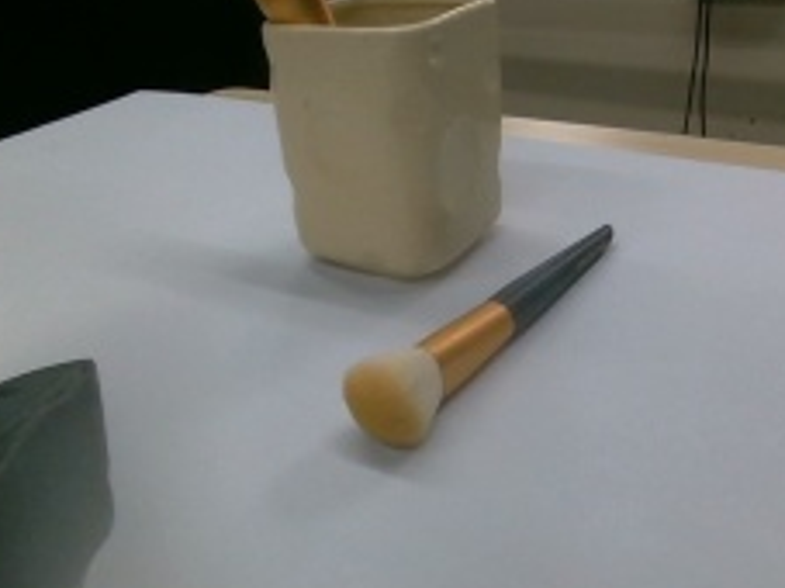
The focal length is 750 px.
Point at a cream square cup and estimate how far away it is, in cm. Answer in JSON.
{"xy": [385, 129], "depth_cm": 29.2}
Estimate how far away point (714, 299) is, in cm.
30.1
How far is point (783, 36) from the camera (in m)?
1.330
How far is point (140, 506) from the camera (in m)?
0.230
